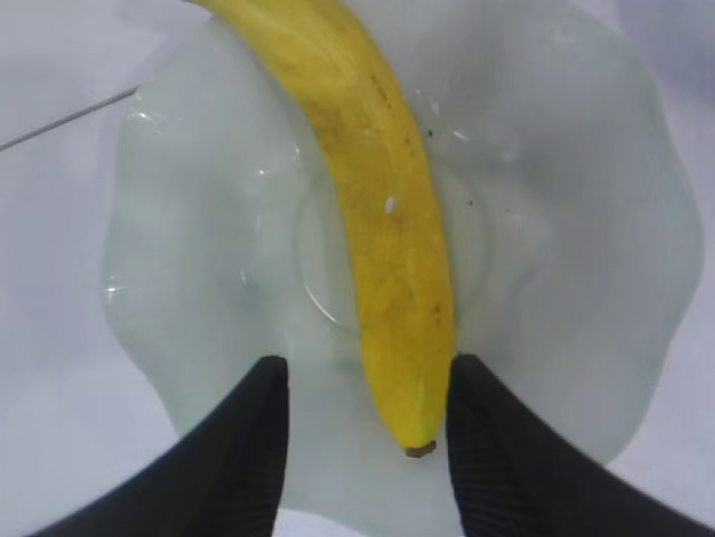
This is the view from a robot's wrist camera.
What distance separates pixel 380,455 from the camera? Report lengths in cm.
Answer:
Maybe 24.2cm.
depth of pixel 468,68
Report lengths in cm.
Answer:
Estimated at 25.2cm.
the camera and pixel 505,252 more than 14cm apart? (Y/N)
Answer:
Y.
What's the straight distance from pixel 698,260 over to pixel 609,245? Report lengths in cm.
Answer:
It's about 4.0cm.
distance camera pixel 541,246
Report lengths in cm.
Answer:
24.5cm or so.
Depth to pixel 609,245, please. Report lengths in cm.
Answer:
The camera is 24.3cm from pixel 609,245.
